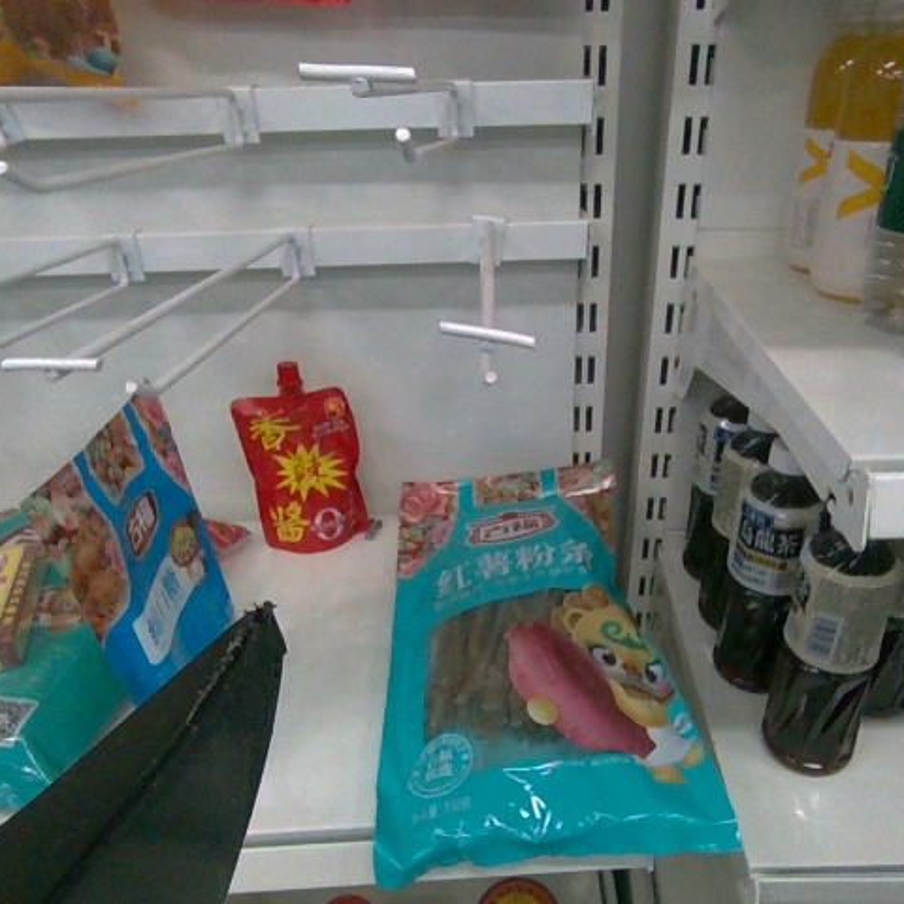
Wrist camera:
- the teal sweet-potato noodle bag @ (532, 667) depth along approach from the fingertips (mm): 281
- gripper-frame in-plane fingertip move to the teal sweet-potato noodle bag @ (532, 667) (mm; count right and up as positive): 2, -289
